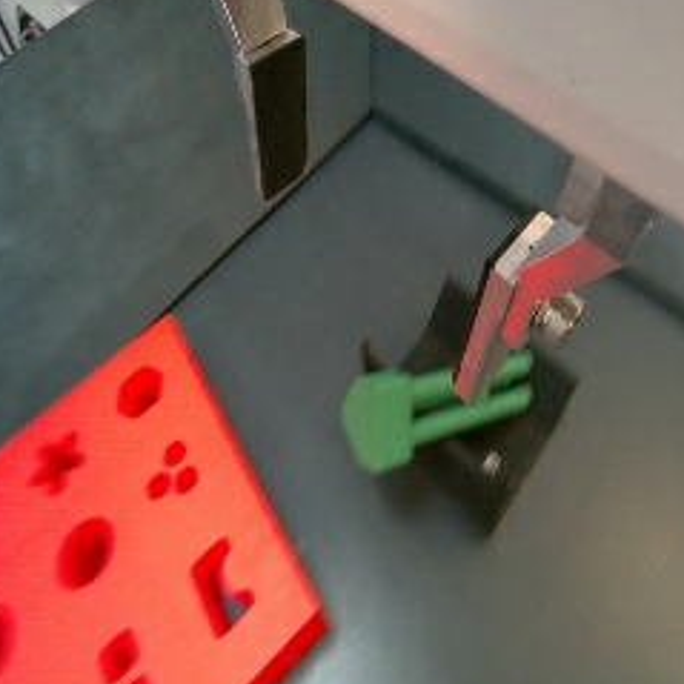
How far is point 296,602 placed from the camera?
27.2 centimetres

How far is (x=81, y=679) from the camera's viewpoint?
0.267m

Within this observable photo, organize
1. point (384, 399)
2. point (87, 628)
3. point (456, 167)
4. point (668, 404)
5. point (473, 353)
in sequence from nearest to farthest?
point (473, 353) < point (384, 399) < point (87, 628) < point (668, 404) < point (456, 167)

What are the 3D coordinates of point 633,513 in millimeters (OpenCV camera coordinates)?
(208, 92, 317)

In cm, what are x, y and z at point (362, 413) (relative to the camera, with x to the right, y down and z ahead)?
(1.2, 3.2, 26.6)

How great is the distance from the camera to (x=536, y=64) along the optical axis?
0.211 feet

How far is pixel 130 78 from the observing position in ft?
1.398

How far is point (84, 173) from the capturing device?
412mm

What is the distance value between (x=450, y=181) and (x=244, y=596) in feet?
1.212

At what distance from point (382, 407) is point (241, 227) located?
28.5cm

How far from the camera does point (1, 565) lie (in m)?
0.306

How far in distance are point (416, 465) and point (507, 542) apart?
78 mm

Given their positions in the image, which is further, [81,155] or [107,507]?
[81,155]

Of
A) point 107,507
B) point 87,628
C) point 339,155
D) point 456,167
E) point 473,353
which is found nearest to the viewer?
point 473,353

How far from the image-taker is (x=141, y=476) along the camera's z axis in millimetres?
322

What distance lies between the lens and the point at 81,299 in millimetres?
414

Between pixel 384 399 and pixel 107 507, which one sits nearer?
pixel 384 399

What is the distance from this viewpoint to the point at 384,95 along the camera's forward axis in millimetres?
531

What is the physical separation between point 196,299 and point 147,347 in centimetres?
9.3

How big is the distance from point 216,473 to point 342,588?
109mm

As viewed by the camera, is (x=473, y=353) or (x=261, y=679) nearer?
(x=473, y=353)

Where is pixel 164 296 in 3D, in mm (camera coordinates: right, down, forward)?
(-177, -34, 446)

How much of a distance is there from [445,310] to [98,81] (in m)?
0.355
